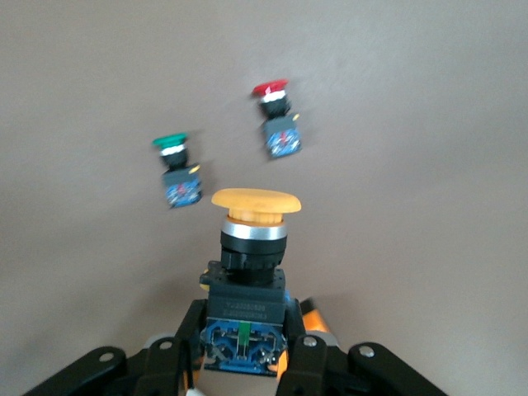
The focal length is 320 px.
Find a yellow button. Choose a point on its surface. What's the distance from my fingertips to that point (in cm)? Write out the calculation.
Where the fingertips would meet: pixel (244, 315), depth ≈ 16.4 cm
Yellow button: pixel (252, 205), depth ≈ 13.1 cm
Forward = object depth - fingertip depth = 13.1 - 16.4 = -3.3 cm
Right of the fingertips ≈ 0.5 cm
Down from the fingertips ≈ -5.7 cm
Straight-line distance = sqrt(forward^2 + right^2 + down^2) = sqrt((-3.3)^2 + 0.5^2 + (-5.7)^2) = 6.6 cm
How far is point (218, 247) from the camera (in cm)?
39.7
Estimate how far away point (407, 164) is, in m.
0.377
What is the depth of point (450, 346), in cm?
43.1
